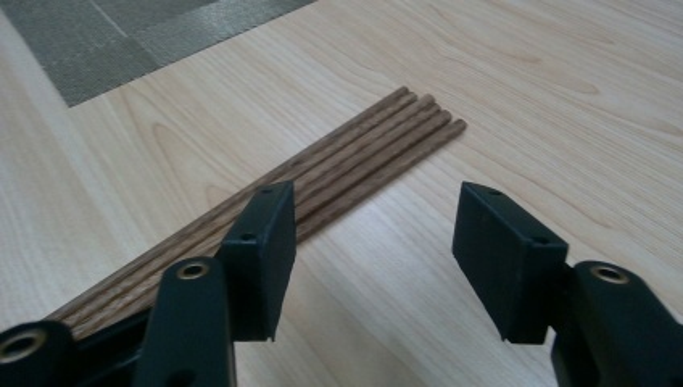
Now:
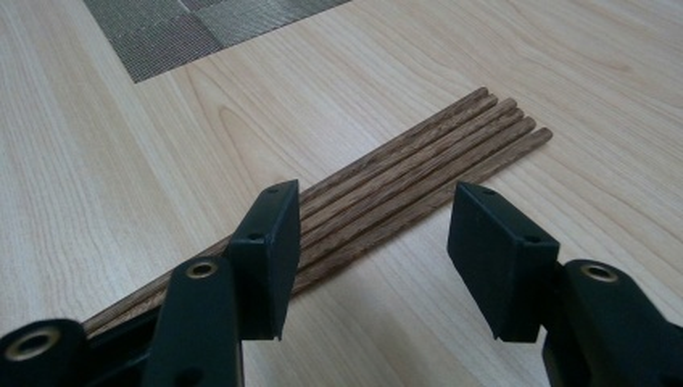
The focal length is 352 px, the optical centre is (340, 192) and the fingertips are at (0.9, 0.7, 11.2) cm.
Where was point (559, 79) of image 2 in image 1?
[476, 74]
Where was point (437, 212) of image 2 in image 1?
[359, 205]
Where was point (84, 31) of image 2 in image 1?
[18, 60]
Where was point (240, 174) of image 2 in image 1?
[172, 186]
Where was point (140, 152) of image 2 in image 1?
[74, 172]
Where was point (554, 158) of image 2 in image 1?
[470, 146]
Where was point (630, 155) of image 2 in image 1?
[539, 138]
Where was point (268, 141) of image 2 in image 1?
[200, 152]
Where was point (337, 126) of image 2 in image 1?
[266, 133]
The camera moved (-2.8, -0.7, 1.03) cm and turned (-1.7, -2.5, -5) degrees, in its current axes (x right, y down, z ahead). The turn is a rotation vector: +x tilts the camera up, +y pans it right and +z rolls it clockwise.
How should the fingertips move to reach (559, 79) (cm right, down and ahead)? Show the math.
Same point in image 1: (476, 74)
Lens distortion: small
Without the rotation = (476, 74) rotated by (1.7, 2.5, 5) degrees = (506, 73)
Disparity in x = 506 − 559 = -53 px
Pixels from centre = 506 − 340 = 166 px
Depth = (focal length × move right − pixels from centre × move ahead) ÷ disparity = (352 × (-2.8) − 166 × 1.03) ÷ (-53) = (-985.6 − 170.98) ÷ (-53) = -1156.58 ÷ (-53) = 21.8 cm
Right of the camera ≈ 13.7 cm
Down from the camera ≈ -7.1 cm
From the fingertips = (right, down, depth) − fingertips = (13.7, -7.1, 21.8) − (0.9, 0.7, 11.2) = (12.8, -7.8, 10.6) cm
Between the fingers? no
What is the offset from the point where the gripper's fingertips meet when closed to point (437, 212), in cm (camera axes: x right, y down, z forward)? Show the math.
Same point in image 1: (359, 205)
Lens distortion: small
Without the rotation = (359, 205) rotated by (1.7, 2.5, 5) degrees = (374, 197)
Disparity in x = 374 − 437 = -63 px
Pixels from centre = 374 − 340 = 34 px
Depth = (focal length × move right − pixels from centre × move ahead) ÷ disparity = (352 × (-2.8) − 34 × 1.03) ÷ (-63) = (-985.6 − 35.02) ÷ (-63) = -1020.62 ÷ (-63) = 16.2 cm
Right of the camera = (x − centre x) × depth ÷ focal length = (437 − 340) × 16.2 ÷ 352 = 4.5 cm
Down from the camera = (y − centre y) × depth ÷ focal length = (212 − 192) × 16.2 ÷ 352 = 0.9 cm
From the fingertips = (right, down, depth) − fingertips = (4.5, 0.9, 16.2) − (0.9, 0.7, 11.2) = (3.6, 0.2, 5.0) cm
Between the fingers? no
